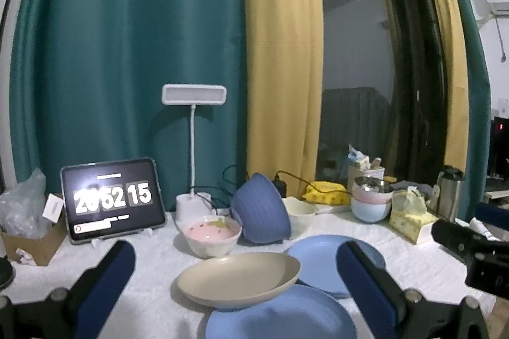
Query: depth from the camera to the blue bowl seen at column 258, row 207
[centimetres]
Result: 46.8
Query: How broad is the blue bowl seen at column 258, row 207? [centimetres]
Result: 9.6
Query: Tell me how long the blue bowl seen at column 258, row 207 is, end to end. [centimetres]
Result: 13.8
